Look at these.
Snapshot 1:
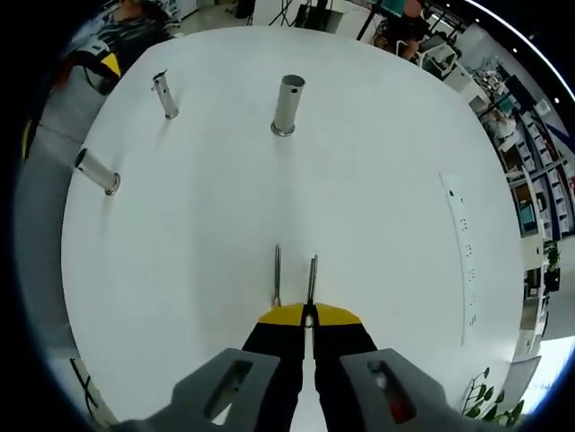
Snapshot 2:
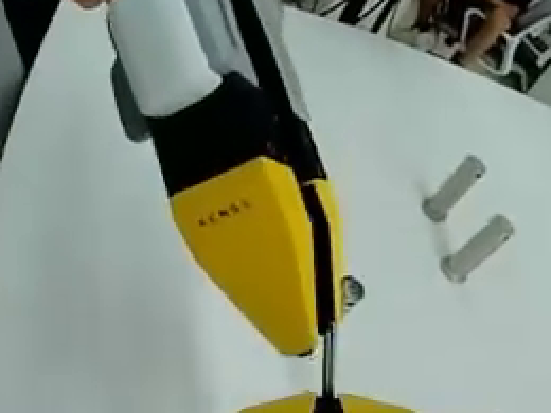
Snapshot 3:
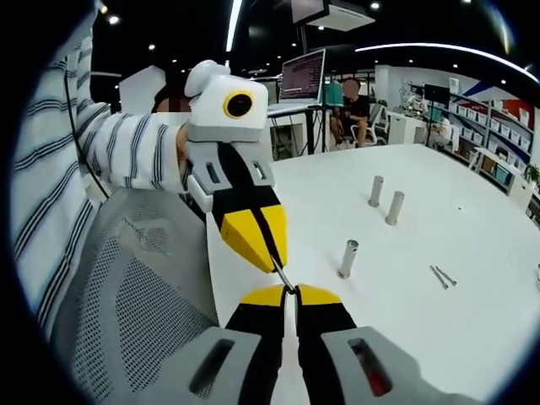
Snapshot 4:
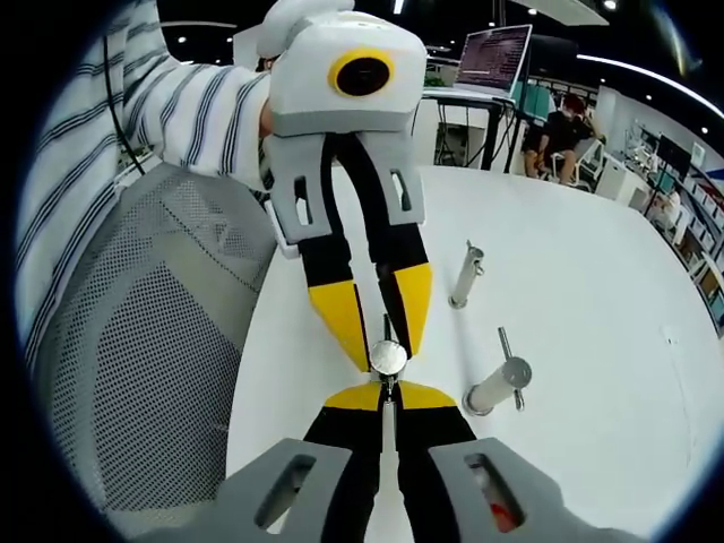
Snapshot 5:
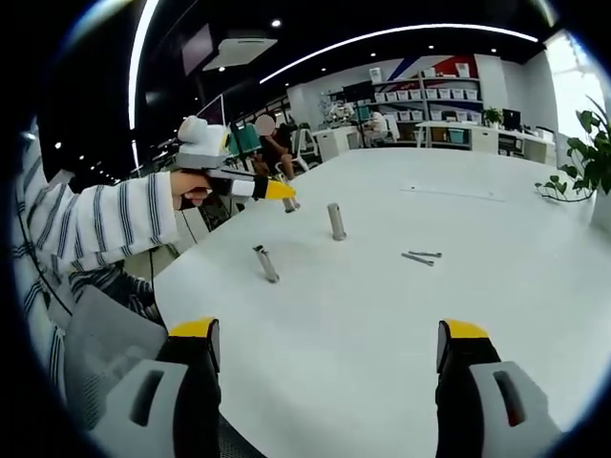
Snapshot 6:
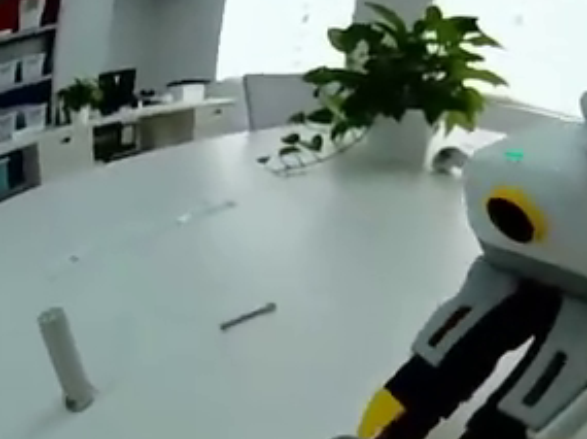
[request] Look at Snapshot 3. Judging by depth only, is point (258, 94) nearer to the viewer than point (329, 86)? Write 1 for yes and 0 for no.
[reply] 1
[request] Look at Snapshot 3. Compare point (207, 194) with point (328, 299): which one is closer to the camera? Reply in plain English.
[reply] The closer one is point (328, 299).
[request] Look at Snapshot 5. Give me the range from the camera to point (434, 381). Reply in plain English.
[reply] 12.6 cm from the camera.
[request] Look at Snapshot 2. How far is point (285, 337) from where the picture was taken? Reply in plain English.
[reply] Roughly 10.8 cm.
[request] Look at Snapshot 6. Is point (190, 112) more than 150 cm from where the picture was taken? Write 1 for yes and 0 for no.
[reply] 1
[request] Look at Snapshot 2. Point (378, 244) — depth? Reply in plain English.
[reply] It's roughly 32.8 cm from the lens.
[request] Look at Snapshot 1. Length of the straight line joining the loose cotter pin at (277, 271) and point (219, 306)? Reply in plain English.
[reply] Roughly 5.7 cm in a straight line.
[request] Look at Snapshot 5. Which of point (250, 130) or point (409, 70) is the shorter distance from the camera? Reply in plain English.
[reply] That would be point (250, 130).
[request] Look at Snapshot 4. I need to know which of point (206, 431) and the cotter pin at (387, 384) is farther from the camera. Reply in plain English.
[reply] Farther: point (206, 431)
